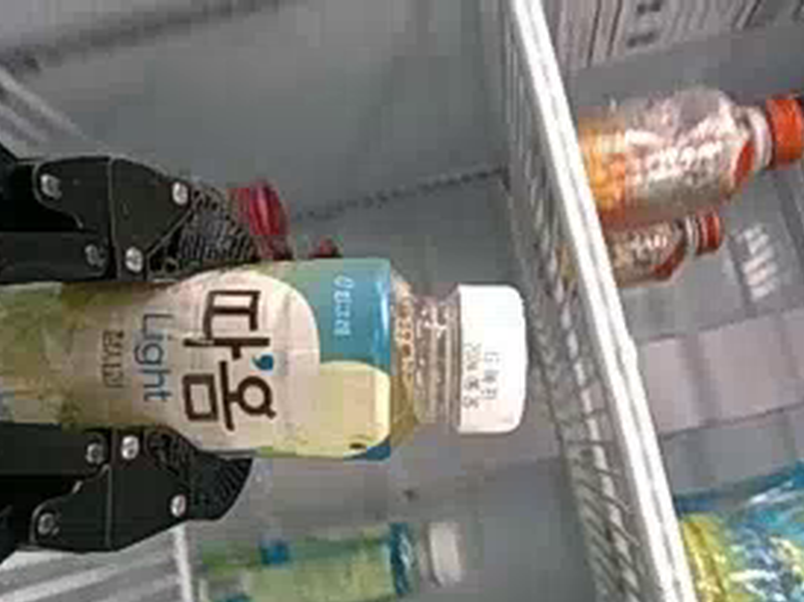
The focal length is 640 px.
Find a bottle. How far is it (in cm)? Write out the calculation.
Position in the image: (356, 568)
Edges: (196, 595), (457, 554)
Size in pixels = √((457 − 196)² + (595 − 554)²) = 264 px
Real size ≈ 17.4 cm
Distance = focal length × real size ÷ size in pixels = 640 × 17.4 ÷ 264 = 42.2 cm
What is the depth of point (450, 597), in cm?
57.7
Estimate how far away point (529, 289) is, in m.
0.60
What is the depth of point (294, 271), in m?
0.16
